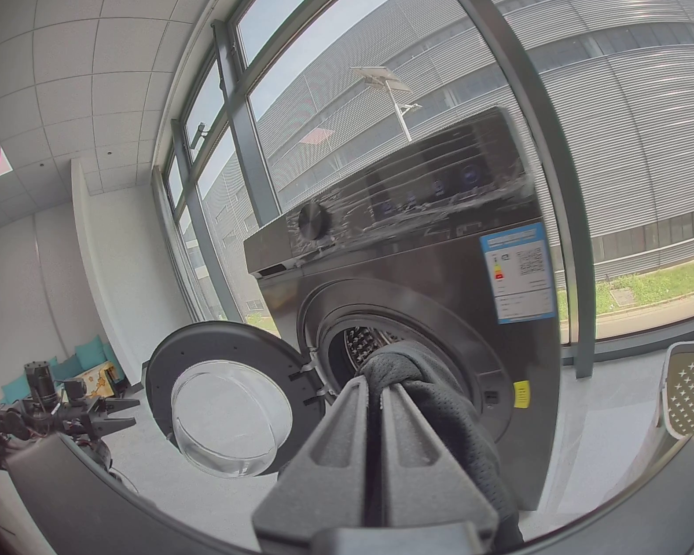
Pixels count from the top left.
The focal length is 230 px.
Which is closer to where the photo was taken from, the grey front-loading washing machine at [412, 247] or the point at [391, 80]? The grey front-loading washing machine at [412, 247].
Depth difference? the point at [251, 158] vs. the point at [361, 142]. 401mm.
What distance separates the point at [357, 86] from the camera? 850mm.
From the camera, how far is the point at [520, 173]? 165mm.
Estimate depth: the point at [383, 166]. 263mm.
